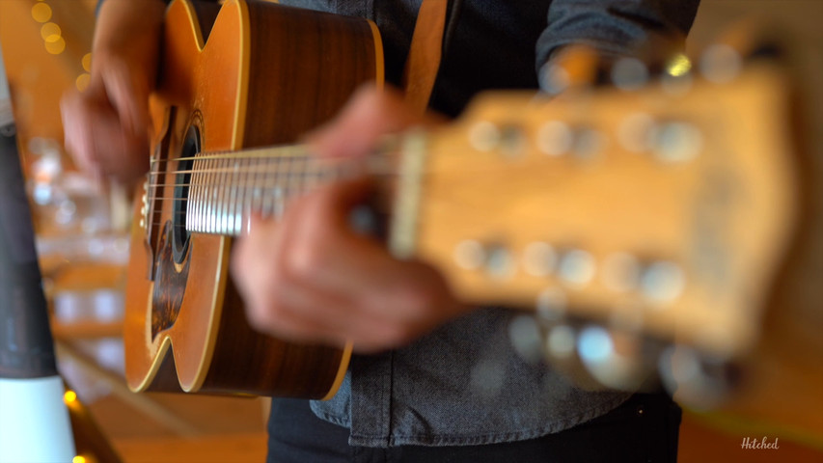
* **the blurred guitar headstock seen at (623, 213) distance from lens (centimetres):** 36
